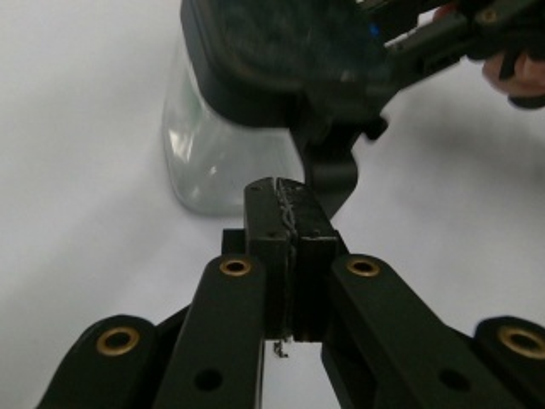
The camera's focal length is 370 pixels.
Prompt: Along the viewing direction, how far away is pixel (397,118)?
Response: I'd say 264 millimeters.

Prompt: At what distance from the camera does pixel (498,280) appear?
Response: It's about 222 millimeters away.

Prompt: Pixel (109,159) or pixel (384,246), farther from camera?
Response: It would be pixel (384,246).

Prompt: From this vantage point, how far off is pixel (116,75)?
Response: It's 196 millimeters away.

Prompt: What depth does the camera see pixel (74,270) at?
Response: Its depth is about 141 millimeters.

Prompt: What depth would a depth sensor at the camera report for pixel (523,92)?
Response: It's 242 millimeters away.

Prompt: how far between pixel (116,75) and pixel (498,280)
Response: Straight line: 244 millimeters.

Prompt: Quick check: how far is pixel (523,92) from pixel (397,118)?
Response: approx 73 millimeters

